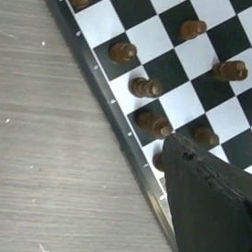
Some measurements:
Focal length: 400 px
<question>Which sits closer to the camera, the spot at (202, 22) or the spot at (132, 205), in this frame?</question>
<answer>the spot at (202, 22)</answer>
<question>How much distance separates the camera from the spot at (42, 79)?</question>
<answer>around 333 mm</answer>
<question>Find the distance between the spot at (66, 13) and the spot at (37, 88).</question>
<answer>around 69 mm</answer>
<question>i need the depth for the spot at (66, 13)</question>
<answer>around 315 mm</answer>
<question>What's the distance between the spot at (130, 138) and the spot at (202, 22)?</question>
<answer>around 111 mm</answer>
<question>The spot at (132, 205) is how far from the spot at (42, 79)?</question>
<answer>around 140 mm</answer>
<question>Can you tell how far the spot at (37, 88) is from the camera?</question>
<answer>around 333 mm</answer>
